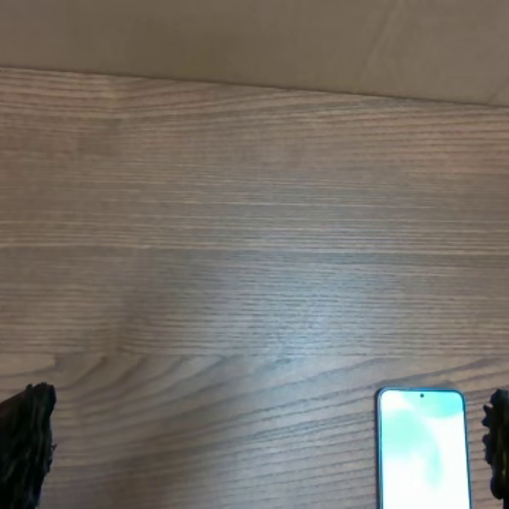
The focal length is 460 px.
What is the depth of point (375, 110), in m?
0.456
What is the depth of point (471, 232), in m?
0.436
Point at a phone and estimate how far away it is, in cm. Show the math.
Location: (422, 424)
Opposite edges: (377, 450), (466, 446)
Size in pixels = √((466 - 377)² + (450 - 446)²) = 89 px
Actual size ≈ 7.6 cm
Distance from the camera = focal length · actual size / size in pixels = 460 · 7.6 / 89 = 39.3 cm
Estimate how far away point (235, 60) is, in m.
0.411
